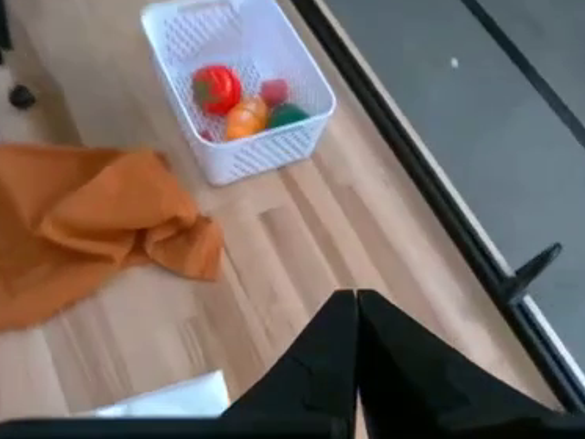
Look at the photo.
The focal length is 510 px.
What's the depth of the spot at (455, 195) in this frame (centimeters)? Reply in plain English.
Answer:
Somewhere near 57cm.
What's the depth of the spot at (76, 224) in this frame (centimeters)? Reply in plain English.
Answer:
Somewhere near 45cm.
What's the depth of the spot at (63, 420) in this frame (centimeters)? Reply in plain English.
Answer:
Somewhere near 4cm.
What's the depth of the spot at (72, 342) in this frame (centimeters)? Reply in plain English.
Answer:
Somewhere near 45cm.
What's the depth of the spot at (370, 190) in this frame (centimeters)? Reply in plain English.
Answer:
Somewhere near 57cm.
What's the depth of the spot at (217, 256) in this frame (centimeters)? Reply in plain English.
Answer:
Somewhere near 50cm.
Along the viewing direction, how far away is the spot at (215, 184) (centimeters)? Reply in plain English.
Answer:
Approximately 54cm.
